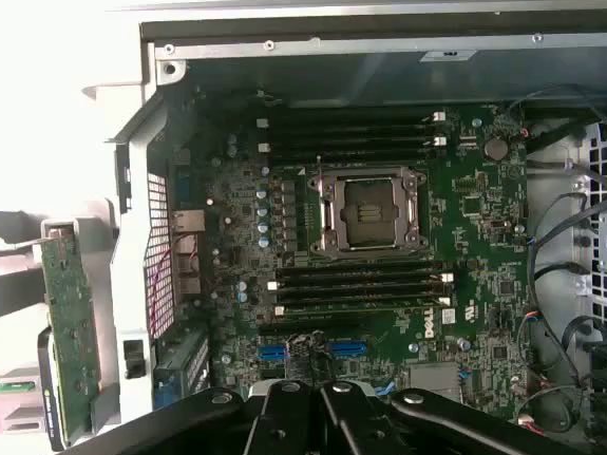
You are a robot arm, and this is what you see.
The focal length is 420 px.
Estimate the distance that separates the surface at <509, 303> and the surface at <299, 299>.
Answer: 19 cm
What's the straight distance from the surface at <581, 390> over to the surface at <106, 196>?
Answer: 44 cm
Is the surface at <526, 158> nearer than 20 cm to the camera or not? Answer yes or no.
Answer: no
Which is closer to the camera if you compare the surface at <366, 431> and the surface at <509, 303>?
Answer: the surface at <366, 431>
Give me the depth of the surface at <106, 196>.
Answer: 36 cm
